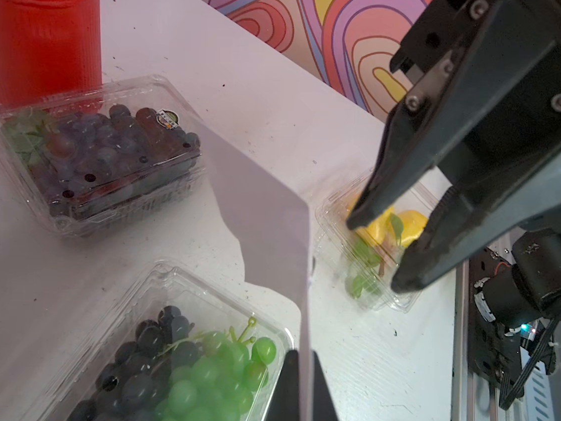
Question: To line up with the dark grape box near [98, 154], should the gripper head left or head right?
Answer: left

Question: Please indicate whether the gripper jaws are to the right or left of the small sticker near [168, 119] in the image.
Answer: right

Question: fingertips past the dark grape box near [98, 154] after moving the gripper 15 inches forward? (yes/no)
Answer: yes

